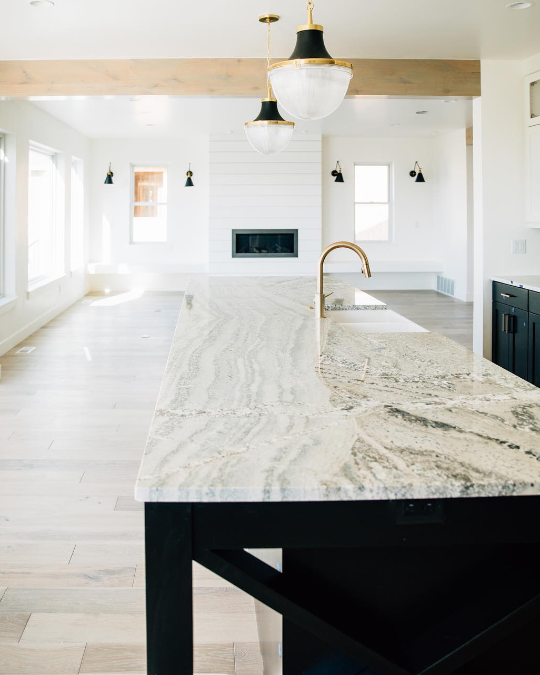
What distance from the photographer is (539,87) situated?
5.02 m

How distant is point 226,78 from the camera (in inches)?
204

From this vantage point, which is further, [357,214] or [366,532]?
[357,214]

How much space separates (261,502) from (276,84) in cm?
169

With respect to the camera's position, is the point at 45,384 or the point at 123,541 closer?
the point at 123,541

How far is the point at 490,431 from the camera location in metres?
1.34

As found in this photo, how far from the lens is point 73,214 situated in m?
11.0

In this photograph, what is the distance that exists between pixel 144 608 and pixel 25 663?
0.41m

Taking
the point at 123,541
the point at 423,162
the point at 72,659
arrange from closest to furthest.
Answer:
the point at 72,659
the point at 123,541
the point at 423,162

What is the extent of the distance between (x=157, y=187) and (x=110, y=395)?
296 inches

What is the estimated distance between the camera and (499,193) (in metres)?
5.21

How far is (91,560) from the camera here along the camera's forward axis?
2.63 metres

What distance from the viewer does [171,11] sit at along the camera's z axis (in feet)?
13.7

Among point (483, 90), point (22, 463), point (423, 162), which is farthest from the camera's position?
point (423, 162)

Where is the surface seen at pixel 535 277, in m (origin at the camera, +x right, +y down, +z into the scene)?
(1.95, -0.44, 5.13)

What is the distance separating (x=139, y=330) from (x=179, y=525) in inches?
279

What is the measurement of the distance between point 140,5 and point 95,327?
15.8 ft

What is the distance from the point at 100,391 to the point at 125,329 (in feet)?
9.63

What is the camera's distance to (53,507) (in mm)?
3126

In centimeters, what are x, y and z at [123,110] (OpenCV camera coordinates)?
(-179, -277, 857)

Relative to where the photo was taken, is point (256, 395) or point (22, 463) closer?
point (256, 395)

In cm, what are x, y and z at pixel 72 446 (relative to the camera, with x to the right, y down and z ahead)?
(-113, 62, 401)

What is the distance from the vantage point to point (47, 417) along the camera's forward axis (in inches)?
181
